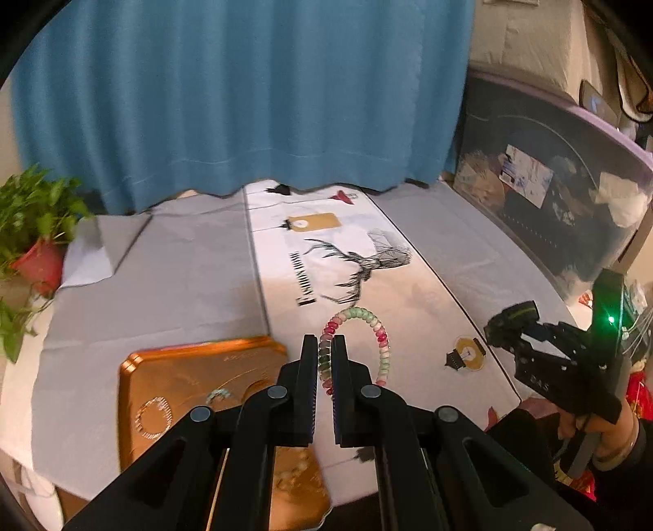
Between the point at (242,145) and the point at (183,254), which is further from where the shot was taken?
Of the point at (183,254) and the point at (242,145), the camera is farther from the point at (242,145).
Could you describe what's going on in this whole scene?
A black gripper is reaching over a cloth-covered table, with a beaded bracelet at its tips and a shiny copper-colored tray holding more jewelry below. A blue curtain hangs behind the table, with a potted plant on the left and a clear plastic storage bin on the right. At the right edge, a person's hand is next to another black device with a small green light.
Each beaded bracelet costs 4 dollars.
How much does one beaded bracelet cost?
4 dollars
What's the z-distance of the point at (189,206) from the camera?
The point at (189,206) is at a depth of 56.5 centimetres.
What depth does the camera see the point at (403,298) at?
Along the camera's viewing axis, the point at (403,298) is 40.7 centimetres out.
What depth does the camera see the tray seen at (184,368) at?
Relative to the camera, the tray seen at (184,368) sits at a depth of 29.1 centimetres.
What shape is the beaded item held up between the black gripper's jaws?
A round loop
